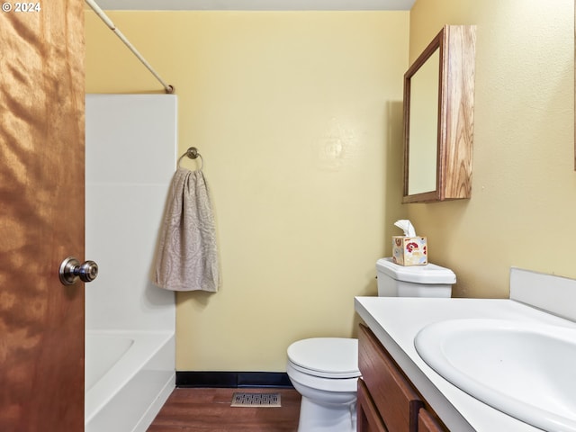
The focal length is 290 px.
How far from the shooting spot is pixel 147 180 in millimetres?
1681

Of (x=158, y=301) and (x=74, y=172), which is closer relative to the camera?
(x=74, y=172)

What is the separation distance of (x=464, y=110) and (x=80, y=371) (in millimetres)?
1478

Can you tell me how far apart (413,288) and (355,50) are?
4.54 feet

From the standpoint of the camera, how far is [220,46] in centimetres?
170

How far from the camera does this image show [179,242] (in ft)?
5.32

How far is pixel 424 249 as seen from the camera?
4.06 feet

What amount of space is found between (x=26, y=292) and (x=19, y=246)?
94mm

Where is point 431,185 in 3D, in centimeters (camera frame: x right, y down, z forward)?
(61, -13, 121)

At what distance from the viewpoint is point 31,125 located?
586 millimetres

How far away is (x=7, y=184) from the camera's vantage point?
54 cm

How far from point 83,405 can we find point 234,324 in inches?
39.6

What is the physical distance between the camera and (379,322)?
0.67 meters

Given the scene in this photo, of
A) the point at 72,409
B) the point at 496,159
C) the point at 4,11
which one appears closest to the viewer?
the point at 4,11

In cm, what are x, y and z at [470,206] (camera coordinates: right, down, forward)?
(69, -4, 109)

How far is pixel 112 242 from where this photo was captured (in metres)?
1.69

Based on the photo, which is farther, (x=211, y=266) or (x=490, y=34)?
(x=211, y=266)

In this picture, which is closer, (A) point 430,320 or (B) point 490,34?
(A) point 430,320

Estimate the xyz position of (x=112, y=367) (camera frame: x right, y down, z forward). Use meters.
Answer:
(-0.87, 0.75, 1.41)

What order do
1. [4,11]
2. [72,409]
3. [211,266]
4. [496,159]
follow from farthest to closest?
[211,266], [496,159], [72,409], [4,11]

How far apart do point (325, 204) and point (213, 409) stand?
4.17 feet

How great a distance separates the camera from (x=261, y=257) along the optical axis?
1716 millimetres

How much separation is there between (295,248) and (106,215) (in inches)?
44.5
